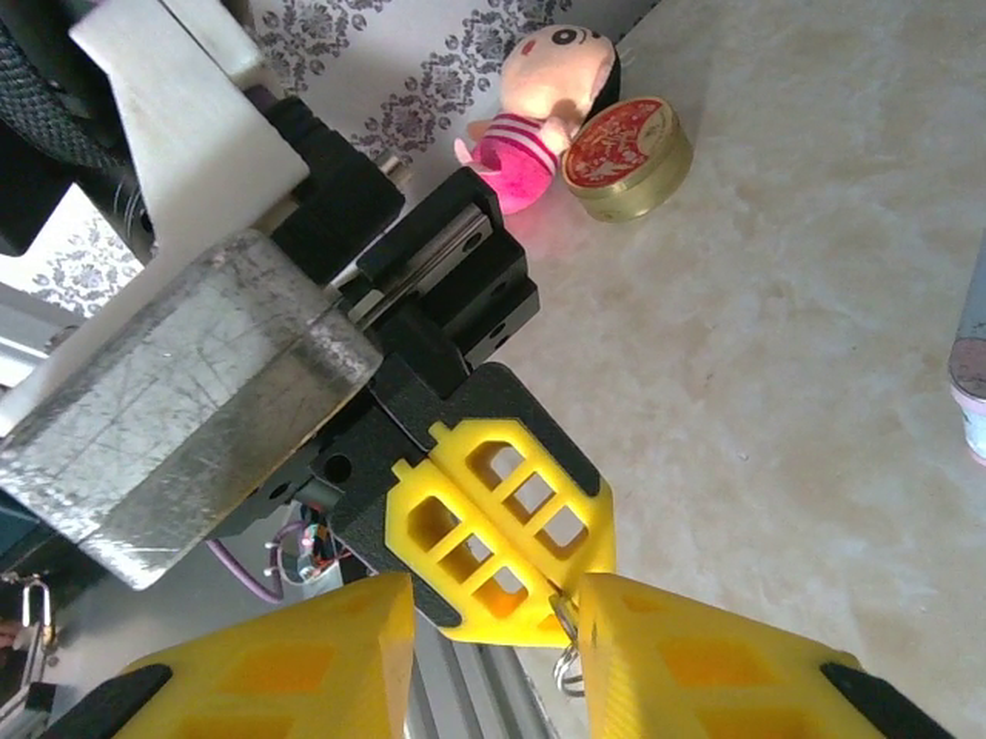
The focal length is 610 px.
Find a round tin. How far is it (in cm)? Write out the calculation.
Pixel: (624, 154)
Endpoints: (575, 194), (680, 124)
Size in pixels = √((680 − 575)² + (194 − 124)²) = 126 px
Physical size ≈ 9.2 cm
Depth = focal length × physical size ÷ size in pixels = 610 × 9.2 ÷ 126 = 44.5 cm
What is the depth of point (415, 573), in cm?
13.1
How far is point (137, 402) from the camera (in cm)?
7.2
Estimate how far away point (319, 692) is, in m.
0.060
